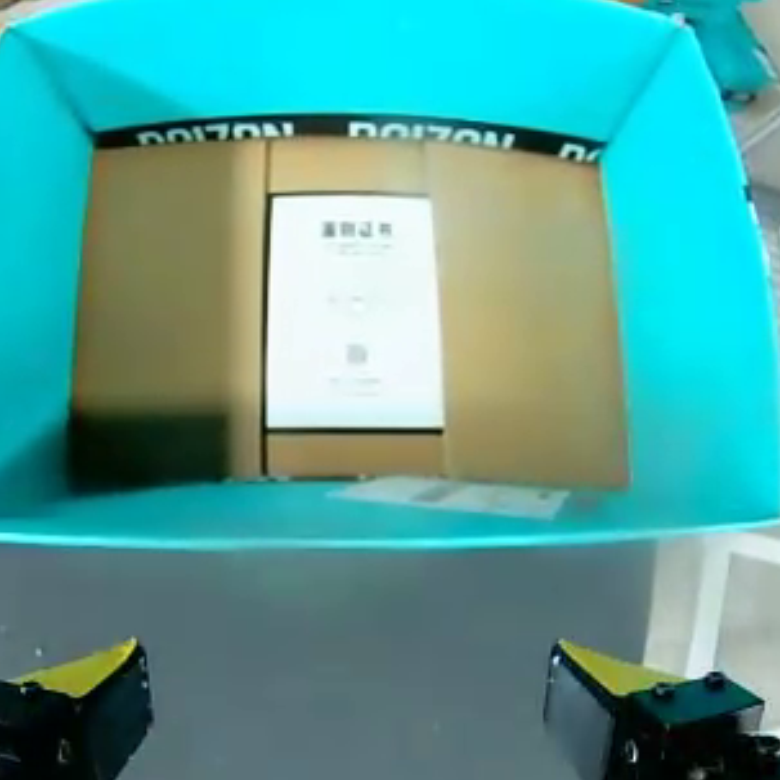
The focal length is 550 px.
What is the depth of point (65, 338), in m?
0.327
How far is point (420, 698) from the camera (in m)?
0.353
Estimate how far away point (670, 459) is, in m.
0.298
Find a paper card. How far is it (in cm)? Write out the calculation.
Location: (353, 317)
Endpoints: (266, 312), (438, 312)
Size in pixels = 438 - 266 = 172 px
Physical size ≈ 11.4 cm
Depth = focal length × physical size / size in pixels = 550 × 11.4 / 172 = 36.5 cm
